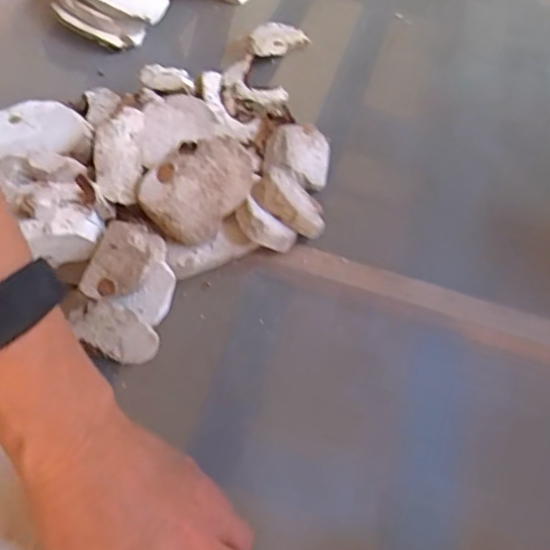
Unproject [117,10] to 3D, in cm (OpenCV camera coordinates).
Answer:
(-15.3, -25.6, 56.8)

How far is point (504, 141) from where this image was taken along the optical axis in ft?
1.893

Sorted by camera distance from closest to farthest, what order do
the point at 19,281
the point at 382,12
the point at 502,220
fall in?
the point at 19,281 < the point at 502,220 < the point at 382,12

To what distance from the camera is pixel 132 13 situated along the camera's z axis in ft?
1.887

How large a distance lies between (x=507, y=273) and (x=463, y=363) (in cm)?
18.6

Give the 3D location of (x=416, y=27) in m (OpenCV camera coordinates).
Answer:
(0.157, -0.275, 0.651)

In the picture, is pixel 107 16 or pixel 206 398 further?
pixel 107 16

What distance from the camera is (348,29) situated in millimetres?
669

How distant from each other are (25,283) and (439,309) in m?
0.301

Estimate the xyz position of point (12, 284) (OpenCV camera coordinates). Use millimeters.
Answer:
(-106, 4, 238)

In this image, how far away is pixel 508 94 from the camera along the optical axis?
607 mm

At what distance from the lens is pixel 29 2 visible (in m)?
0.598

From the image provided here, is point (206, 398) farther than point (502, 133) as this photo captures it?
No

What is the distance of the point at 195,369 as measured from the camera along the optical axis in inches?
16.26

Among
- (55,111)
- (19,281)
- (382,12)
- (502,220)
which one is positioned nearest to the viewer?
(19,281)

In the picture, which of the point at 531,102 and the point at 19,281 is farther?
the point at 531,102

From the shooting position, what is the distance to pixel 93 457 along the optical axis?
264mm

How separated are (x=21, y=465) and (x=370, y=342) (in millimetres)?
248

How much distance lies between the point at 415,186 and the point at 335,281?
0.653 feet

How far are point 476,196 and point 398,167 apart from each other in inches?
3.20

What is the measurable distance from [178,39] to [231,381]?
16.41 inches

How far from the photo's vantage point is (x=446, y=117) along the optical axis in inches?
23.33

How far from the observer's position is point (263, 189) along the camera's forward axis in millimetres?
441
